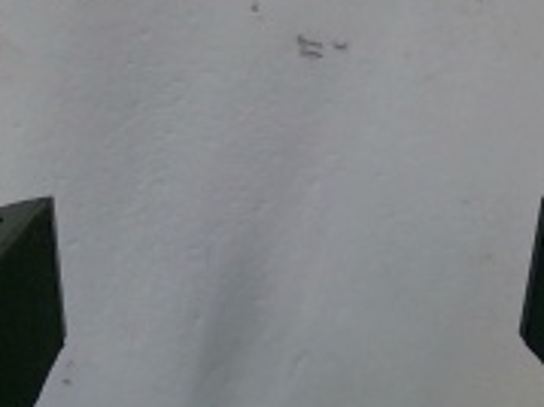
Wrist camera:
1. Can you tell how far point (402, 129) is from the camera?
Point (402, 129) sits about 21.6cm away.
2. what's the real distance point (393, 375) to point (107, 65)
Close to 14.4cm.
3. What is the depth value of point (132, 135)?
21.7cm, roughly.
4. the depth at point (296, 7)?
It's about 20.8cm away.
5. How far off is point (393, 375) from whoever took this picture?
I'd estimate 23.4cm.
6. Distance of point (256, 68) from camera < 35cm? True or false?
True
